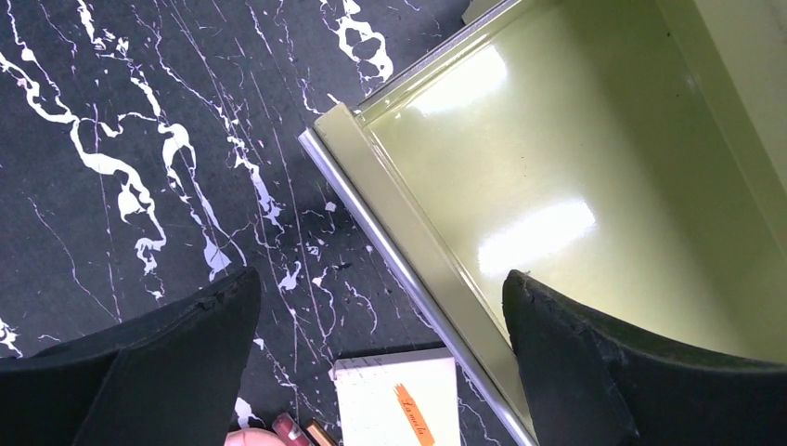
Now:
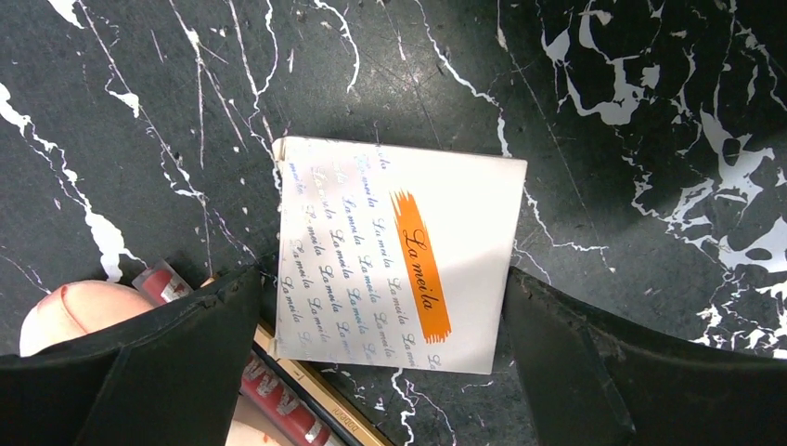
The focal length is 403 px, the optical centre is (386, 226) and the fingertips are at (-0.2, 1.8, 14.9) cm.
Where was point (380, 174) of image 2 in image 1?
[384, 376]
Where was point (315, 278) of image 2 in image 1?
[362, 431]
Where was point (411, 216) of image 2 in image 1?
[404, 393]
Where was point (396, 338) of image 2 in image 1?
out of view
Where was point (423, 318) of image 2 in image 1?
[420, 439]
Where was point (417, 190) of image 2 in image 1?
[404, 381]
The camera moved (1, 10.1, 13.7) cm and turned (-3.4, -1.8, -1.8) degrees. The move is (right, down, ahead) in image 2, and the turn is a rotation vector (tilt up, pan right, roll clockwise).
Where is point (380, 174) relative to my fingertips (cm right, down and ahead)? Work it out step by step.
Same point in image 1: (384, 376)
Lens distortion: small
With the camera's turn undone = (384, 376) rotated by (3.4, 1.8, 1.8) degrees = (392, 349)
Disparity in y = 349 - 174 = 175 px
Pixels from centre = 349 - 226 = 123 px
Depth = (focal length × move down - pixels from centre × move ahead) / disparity = (403 × 10.1 - 123 × 13.7) / 175 = (4070.3 - 1685.1) / 175 = 2385.2 / 175 = 13.6 cm
Right of the camera = (x - centre x) × depth / focal length = (380 - 386) × 13.6 / 403 = -0.2 cm
Down from the camera = (y - centre y) × depth / focal length = (174 - 226) × 13.6 / 403 = -1.8 cm
Offset = (right, down, depth) - fingertips = (-0.2, -1.8, 13.6) - (-0.2, 1.8, 14.9) = (0.0, -3.6, -1.3) cm
Would closing now pinch that exact spot? no
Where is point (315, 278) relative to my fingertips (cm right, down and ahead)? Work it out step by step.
Same point in image 1: (362, 431)
Lens distortion: small
With the camera's turn undone = (362, 431) rotated by (3.4, 1.8, 1.8) degrees = (369, 401)
Disparity in y = 401 - 278 = 123 px
Pixels from centre = 401 - 226 = 175 px
Depth = (focal length × move down - pixels from centre × move ahead) / disparity = (403 × 10.1 - 175 × 13.7) / 123 = (4070.3 - 2397.5) / 123 = 1672.8 / 123 = 13.6 cm
Right of the camera = (x - centre x) × depth / focal length = (315 - 386) × 13.6 / 403 = -2.4 cm
Down from the camera = (y - centre y) × depth / focal length = (278 - 226) × 13.6 / 403 = 1.8 cm
Offset = (right, down, depth) - fingertips = (-2.4, 1.8, 13.6) - (-0.2, 1.8, 14.9) = (-2.2, 0.0, -1.3) cm
Would closing now pinch that exact spot? maybe
